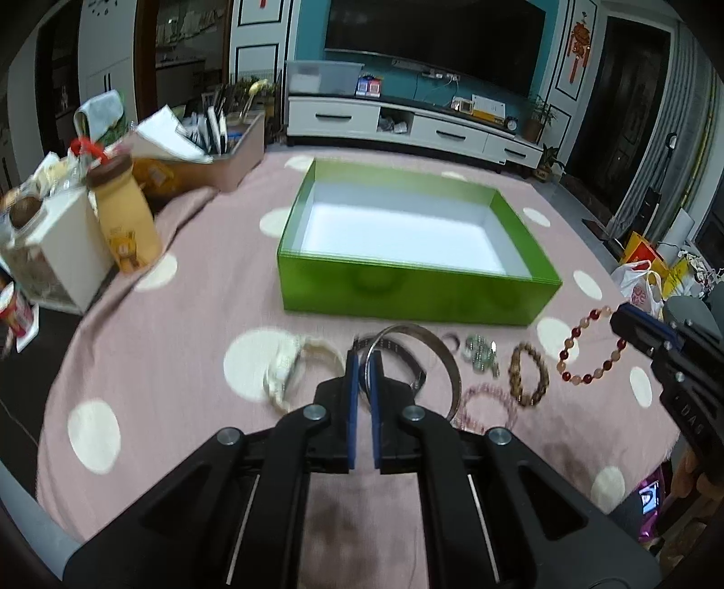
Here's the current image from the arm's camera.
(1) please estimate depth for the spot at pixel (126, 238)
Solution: 0.23 m.
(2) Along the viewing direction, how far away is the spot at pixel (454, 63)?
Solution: 1.47 m.
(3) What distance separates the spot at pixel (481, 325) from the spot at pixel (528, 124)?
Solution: 2.47 m.
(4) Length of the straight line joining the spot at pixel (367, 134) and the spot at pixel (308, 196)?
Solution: 1.64 m.
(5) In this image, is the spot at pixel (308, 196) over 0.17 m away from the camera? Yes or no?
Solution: Yes.
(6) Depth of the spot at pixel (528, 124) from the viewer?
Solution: 1.78 m.
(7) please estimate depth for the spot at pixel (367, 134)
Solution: 1.68 m.
